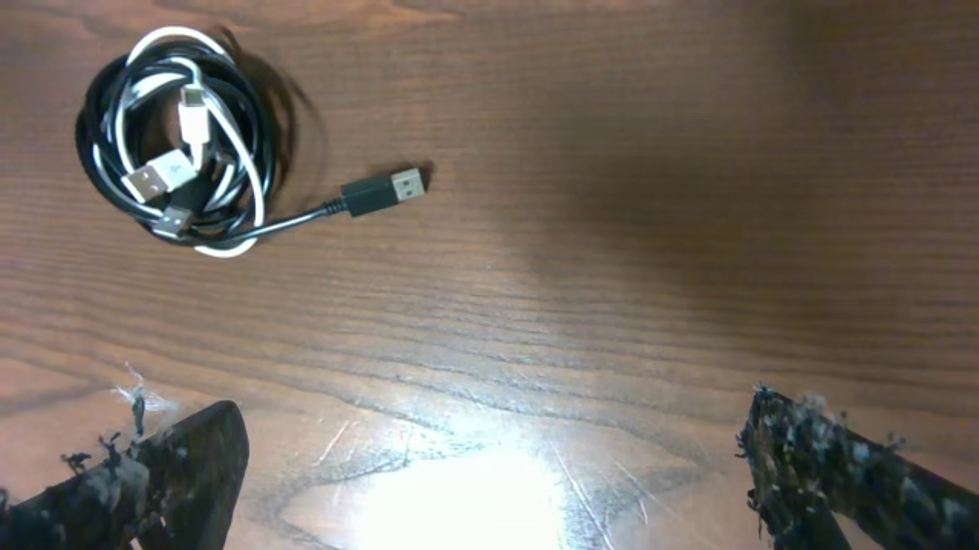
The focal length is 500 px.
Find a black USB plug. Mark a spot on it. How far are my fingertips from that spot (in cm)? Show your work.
Where the fingertips would meet: pixel (484, 455), depth ~ 9.5 cm
Black USB plug: pixel (383, 193), depth ~ 21.0 cm
Ahead = object depth - fingertip depth = 21.0 - 9.5 = 11.5 cm
Right of the fingertips ~ -4.3 cm
Down from the fingertips ~ -6.9 cm
Distance = sqrt(ahead**2 + right**2 + down**2) = sqrt(11.5**2 + (-4.3)**2 + (-6.9)**2) = 14.1 cm
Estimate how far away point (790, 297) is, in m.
0.180
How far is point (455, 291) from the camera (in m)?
0.209
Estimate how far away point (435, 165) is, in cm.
21.5
